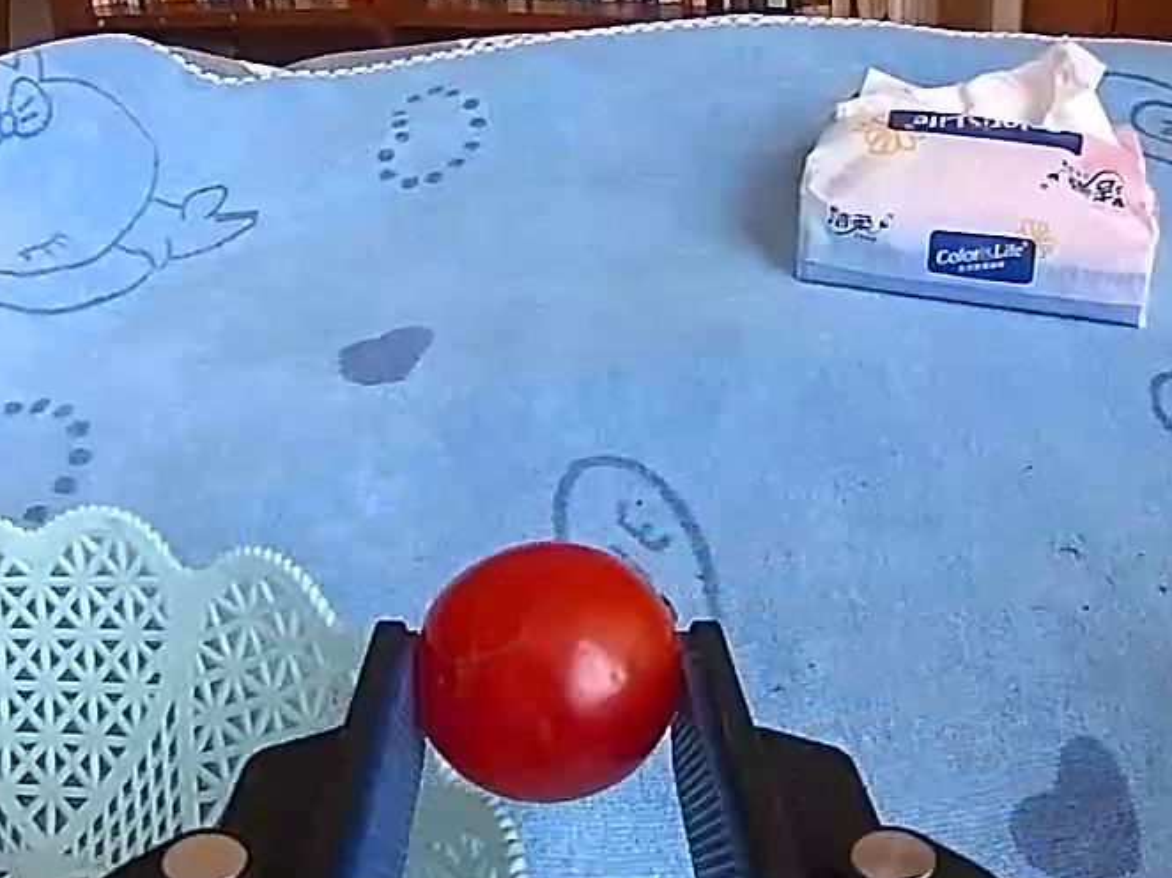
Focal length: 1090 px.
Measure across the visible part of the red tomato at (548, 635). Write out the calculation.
Real span ≈ 3.0 cm
Opposite edges: (548, 542), (548, 800)
Span in pixels = 800 − 542 = 258 px
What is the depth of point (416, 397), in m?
0.34
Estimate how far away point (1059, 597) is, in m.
0.25
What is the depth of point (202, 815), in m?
0.21
